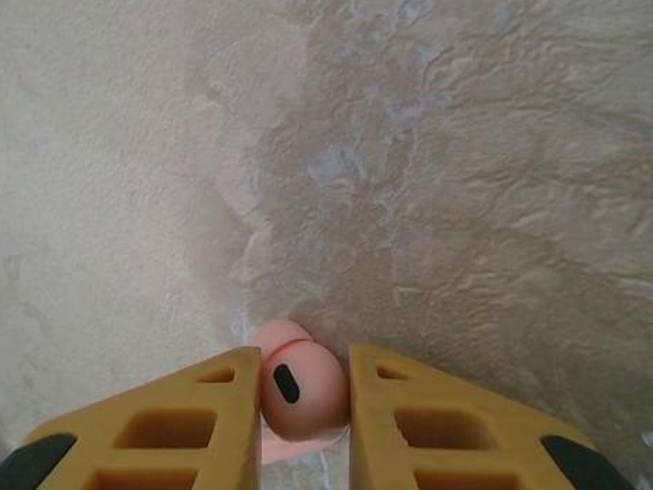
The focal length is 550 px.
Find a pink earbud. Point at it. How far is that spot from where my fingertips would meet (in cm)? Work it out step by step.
Where the fingertips would meet: at (316, 383), depth ≈ 9.4 cm
Pink earbud: at (303, 379), depth ≈ 8.6 cm
Ahead = object depth - fingertip depth = 8.6 - 9.4 = -0.8 cm
Right of the fingertips ≈ -0.2 cm
Down from the fingertips ≈ -0.4 cm
Total distance = sqrt(ahead^2 + right^2 + down^2) = sqrt((-0.8)^2 + (-0.2)^2 + (-0.4)^2) = 0.9 cm
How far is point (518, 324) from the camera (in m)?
0.078
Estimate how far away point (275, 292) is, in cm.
10.2
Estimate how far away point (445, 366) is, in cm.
8.5
